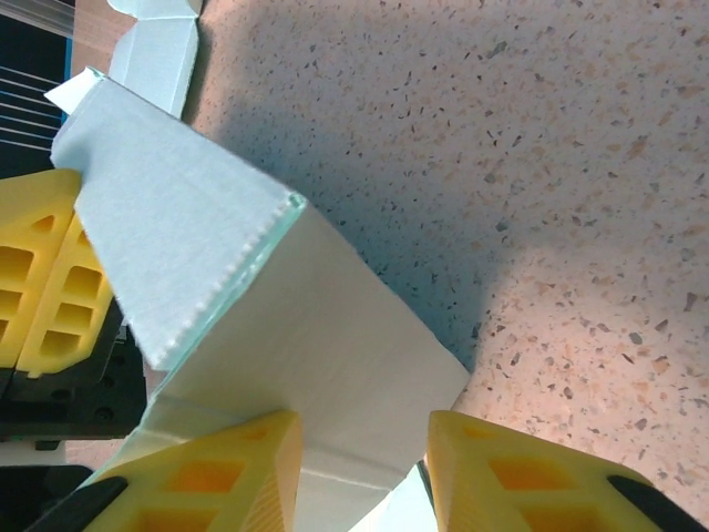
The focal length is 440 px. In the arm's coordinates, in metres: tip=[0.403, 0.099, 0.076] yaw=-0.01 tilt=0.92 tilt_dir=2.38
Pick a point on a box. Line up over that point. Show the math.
Box: at (321, 365)
Spot straight below the gripper: (504, 393)
Offset right in the image ~ -0.006 m
Offset up in the image ~ 0.014 m
Image right, in the arm's axes = (cos(yaw), sin(yaw)) = (cos(-0.01), sin(-0.01)) = (1.000, -0.010)
Image up, in the arm's axes = (-sin(yaw), cos(yaw)) = (0.010, 1.000)
Move = offset right * image right + offset up * image up = -0.006 * (1.000, -0.010) + 0.014 * (0.010, 1.000) = (-0.006, 0.014) m
New position = tip + move = (0.403, 0.099) + (-0.006, 0.014) = (0.397, 0.113) m
Distance to move = sqrt((-0.006)**2 + 0.014**2) = 0.015 m
Lined up before moving (within 0.02 m)? 0.015 < 0.02, so yes
